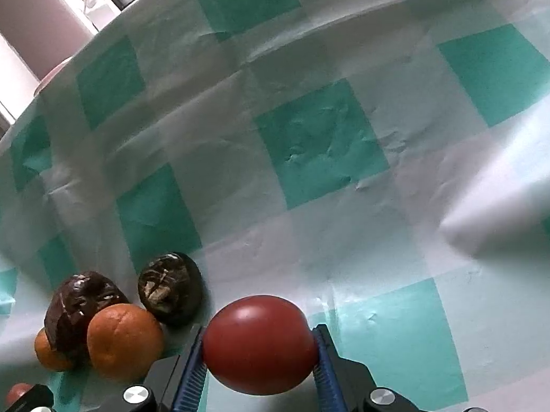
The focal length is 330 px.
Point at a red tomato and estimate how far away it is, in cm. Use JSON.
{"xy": [259, 346], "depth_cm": 10.0}
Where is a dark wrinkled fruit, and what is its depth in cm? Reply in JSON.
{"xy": [171, 288], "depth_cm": 17.4}
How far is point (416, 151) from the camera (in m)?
0.14
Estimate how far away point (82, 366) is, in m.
0.21
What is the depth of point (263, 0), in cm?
15.6
